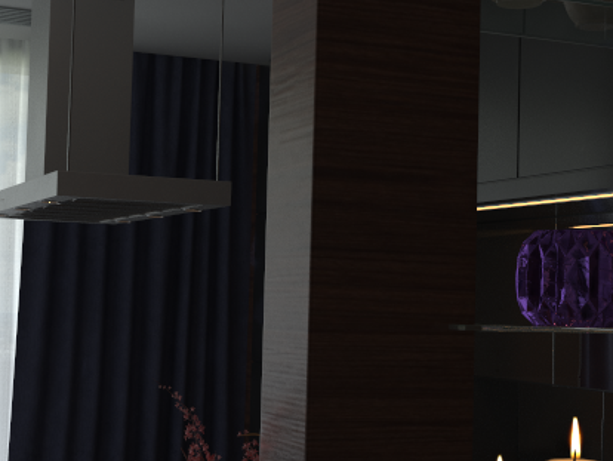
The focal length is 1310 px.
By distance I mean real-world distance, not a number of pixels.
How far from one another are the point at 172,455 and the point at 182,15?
5.91 ft

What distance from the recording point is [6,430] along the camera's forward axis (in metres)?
5.00

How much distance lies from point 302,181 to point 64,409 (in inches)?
158

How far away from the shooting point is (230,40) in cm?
497

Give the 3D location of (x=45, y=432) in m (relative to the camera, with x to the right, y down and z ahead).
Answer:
(-1.02, 0.79, 5.08)

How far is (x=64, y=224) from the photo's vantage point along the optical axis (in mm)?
5141

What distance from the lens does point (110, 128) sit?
3745mm

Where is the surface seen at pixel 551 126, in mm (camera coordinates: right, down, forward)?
(651, -276, 3503)

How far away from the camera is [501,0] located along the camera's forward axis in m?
1.30

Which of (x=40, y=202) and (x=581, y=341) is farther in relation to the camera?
(x=581, y=341)

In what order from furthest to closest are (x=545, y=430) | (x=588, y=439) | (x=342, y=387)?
1. (x=545, y=430)
2. (x=588, y=439)
3. (x=342, y=387)

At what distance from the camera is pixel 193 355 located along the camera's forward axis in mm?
5331

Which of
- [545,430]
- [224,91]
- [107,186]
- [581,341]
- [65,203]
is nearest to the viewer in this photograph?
[107,186]

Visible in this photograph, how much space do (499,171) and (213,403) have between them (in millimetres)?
2094

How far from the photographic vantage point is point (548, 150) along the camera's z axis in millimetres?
3511

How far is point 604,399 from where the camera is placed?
14.2ft

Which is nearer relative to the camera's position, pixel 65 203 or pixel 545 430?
pixel 65 203

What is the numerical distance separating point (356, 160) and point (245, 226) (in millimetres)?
4225

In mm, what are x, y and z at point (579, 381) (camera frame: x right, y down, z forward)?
(853, 472, 4128)

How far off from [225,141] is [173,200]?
7.23ft

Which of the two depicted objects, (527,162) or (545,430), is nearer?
(527,162)

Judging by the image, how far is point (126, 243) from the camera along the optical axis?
17.0ft

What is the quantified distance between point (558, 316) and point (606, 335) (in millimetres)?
2790
